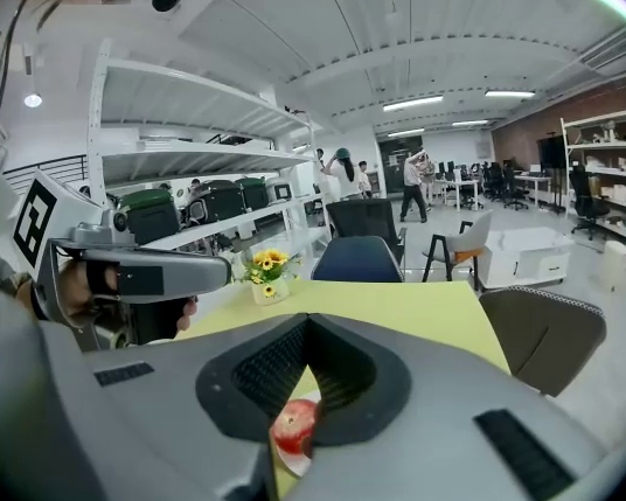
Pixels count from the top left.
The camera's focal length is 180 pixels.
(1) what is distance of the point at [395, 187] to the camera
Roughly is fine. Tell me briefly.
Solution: The point at [395, 187] is at a depth of 17 ft.
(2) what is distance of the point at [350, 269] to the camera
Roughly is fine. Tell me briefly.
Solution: The point at [350, 269] is at a depth of 3 ft.
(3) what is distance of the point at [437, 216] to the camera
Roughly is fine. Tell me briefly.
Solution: The point at [437, 216] is at a depth of 12 ft.
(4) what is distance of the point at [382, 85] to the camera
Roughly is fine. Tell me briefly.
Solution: The point at [382, 85] is at a depth of 8 ft.
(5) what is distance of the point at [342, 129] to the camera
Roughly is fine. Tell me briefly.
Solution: The point at [342, 129] is at a depth of 16 ft.
